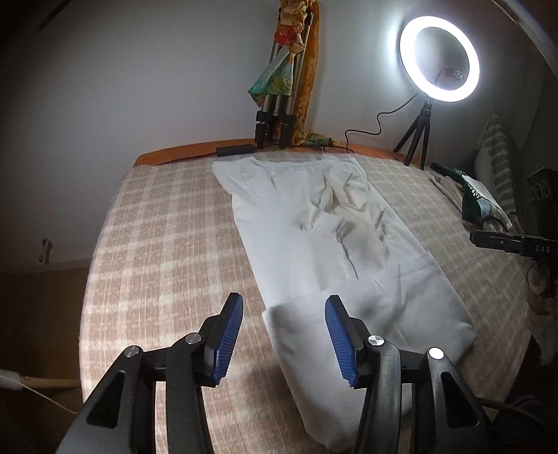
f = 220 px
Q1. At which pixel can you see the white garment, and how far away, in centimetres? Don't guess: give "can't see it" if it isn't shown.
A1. [334, 265], 22.1cm

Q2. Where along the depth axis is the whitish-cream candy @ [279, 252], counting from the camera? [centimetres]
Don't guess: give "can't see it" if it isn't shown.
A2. can't see it

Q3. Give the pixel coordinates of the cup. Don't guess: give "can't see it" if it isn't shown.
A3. can't see it

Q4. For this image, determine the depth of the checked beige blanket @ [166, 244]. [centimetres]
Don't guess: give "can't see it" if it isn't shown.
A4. 21.9

